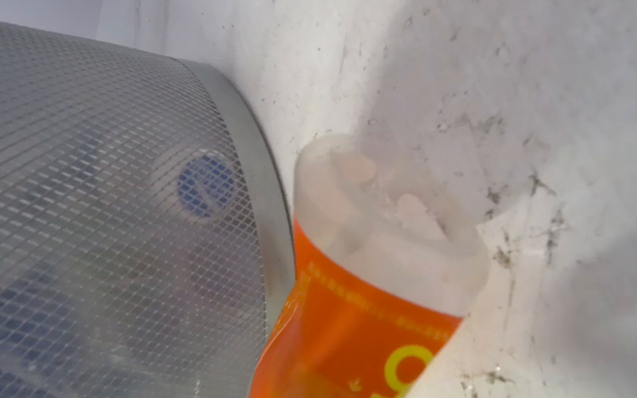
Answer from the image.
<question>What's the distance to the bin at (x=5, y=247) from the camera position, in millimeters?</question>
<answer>Around 127 millimeters</answer>
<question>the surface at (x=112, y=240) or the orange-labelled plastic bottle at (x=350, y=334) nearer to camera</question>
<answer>The orange-labelled plastic bottle at (x=350, y=334)</answer>
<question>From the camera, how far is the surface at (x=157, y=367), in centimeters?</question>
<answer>Around 15.0 centimeters</answer>
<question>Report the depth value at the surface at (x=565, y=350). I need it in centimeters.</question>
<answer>Around 10.0 centimeters</answer>
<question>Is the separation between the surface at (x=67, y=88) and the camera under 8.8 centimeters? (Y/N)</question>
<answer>N</answer>
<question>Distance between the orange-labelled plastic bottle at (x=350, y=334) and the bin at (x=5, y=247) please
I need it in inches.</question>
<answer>Around 4.2 inches</answer>
